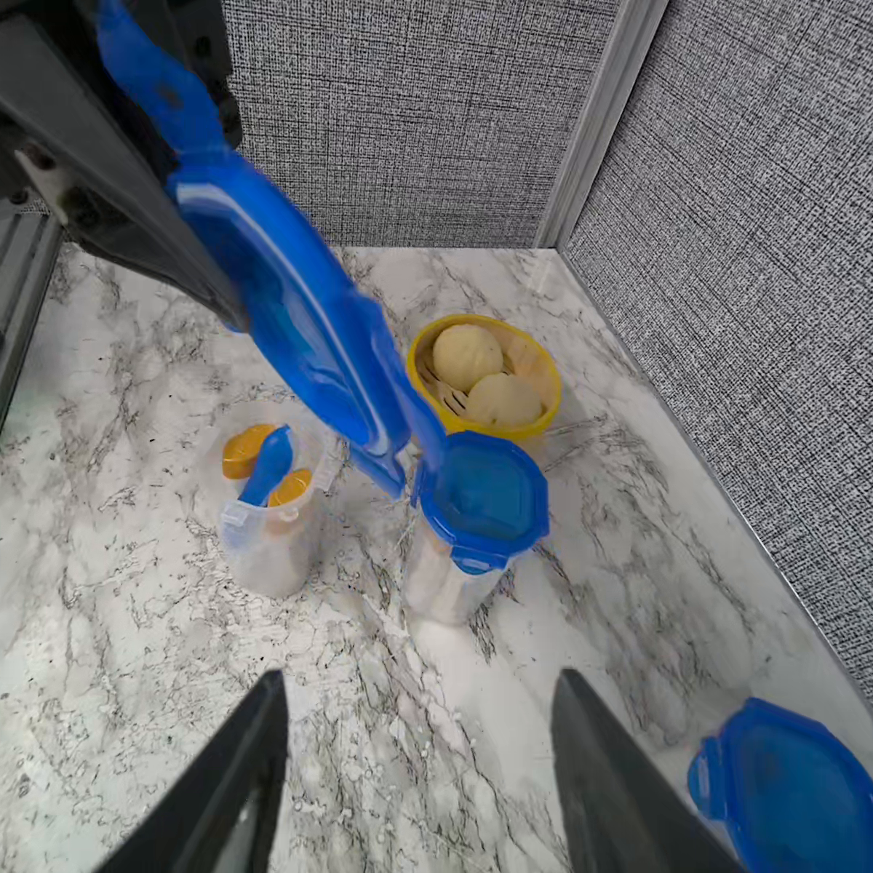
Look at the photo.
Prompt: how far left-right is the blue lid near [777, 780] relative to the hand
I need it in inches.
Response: Right 7.0 in.

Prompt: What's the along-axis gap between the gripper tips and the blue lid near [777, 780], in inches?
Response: 3.3 in.

